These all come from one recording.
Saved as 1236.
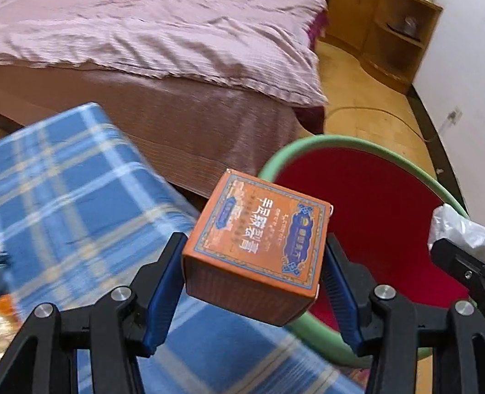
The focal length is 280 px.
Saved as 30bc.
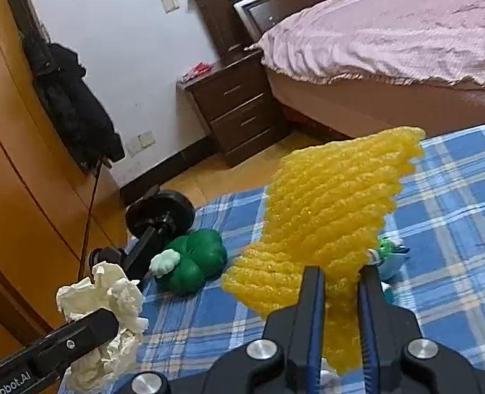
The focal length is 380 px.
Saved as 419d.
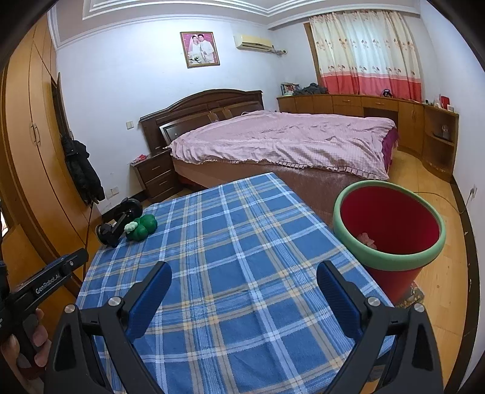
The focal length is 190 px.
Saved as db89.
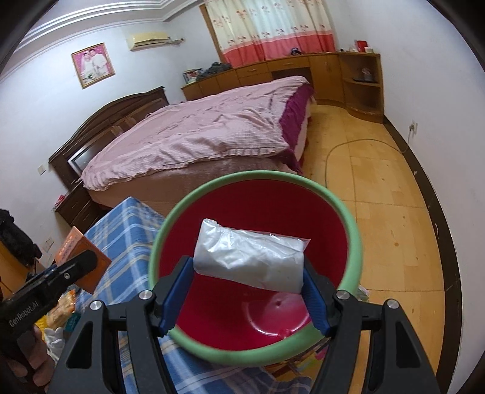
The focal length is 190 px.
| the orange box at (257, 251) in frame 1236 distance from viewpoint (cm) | 9.5 |
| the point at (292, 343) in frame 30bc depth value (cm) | 8.5 |
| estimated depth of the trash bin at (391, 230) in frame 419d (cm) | 35.8 |
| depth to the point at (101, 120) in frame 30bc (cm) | 165.8 |
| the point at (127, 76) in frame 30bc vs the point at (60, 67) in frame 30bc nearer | point at (60, 67) in frame 30bc |
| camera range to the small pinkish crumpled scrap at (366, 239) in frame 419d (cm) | 39.7 |
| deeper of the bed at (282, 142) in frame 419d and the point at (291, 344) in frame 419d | bed at (282, 142) in frame 419d |
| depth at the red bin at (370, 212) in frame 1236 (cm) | 34.6 |
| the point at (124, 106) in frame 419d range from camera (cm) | 160.4 |
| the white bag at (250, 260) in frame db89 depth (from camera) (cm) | 9.7 |
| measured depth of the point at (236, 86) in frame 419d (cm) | 252.2 |
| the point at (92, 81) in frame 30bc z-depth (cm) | 202.6 |
